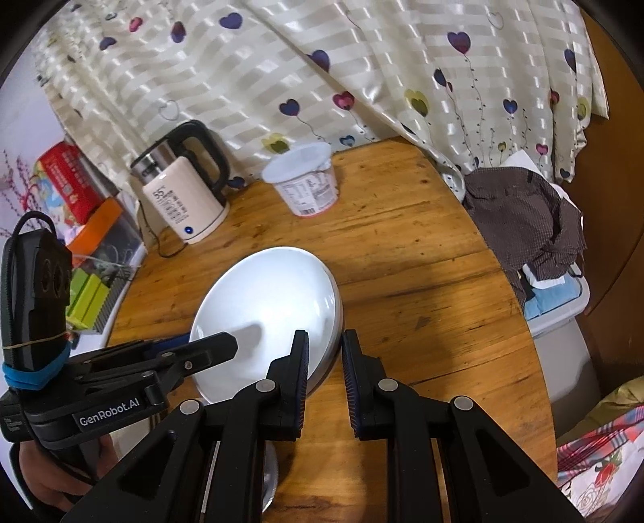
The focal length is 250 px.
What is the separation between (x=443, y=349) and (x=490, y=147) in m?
0.676

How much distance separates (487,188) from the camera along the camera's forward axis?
502 millimetres

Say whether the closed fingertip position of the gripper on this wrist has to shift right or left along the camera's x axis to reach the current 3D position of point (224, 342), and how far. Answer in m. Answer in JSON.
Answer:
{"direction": "left", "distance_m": 0.062}

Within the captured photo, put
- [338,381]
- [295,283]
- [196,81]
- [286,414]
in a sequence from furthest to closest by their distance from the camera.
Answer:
[196,81], [338,381], [295,283], [286,414]

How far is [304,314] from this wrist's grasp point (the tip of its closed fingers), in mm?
40

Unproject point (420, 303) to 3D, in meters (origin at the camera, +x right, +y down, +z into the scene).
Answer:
(0.101, 0.031, 0.238)

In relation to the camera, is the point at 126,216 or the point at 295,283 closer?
the point at 295,283

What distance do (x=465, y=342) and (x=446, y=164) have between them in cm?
44.0

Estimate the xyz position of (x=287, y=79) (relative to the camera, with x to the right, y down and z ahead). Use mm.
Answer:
(-76, -433, 425)

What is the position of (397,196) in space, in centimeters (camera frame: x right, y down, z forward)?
(11.7, -11.7, 35.5)

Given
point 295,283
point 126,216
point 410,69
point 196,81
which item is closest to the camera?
point 295,283

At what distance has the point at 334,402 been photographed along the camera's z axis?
8.16 inches

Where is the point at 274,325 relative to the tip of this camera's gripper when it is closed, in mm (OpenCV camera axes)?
(-36, 2, 46)

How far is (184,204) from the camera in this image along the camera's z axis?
0.445 metres

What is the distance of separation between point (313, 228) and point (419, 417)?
0.338 metres

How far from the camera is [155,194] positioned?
40.8cm

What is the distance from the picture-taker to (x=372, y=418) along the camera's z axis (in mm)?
68

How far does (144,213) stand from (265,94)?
47.1 cm

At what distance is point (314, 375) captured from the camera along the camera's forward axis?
114 mm

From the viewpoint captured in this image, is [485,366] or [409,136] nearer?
[485,366]

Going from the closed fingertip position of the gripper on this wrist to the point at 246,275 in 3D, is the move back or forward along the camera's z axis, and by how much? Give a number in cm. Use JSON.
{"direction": "forward", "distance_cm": 5.0}

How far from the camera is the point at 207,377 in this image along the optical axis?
0.475ft

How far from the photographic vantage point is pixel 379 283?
0.273 metres

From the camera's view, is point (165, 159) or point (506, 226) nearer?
point (165, 159)

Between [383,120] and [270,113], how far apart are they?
264 millimetres

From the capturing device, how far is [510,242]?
0.454m

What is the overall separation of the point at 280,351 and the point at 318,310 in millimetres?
42
